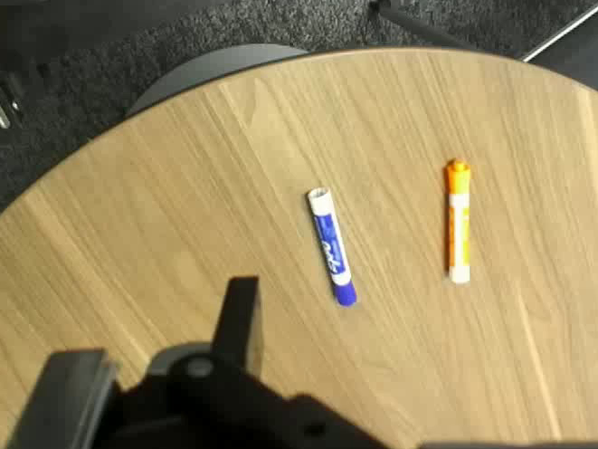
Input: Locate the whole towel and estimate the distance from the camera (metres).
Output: I'd need a view that shows the whole towel, and this one doesn't.
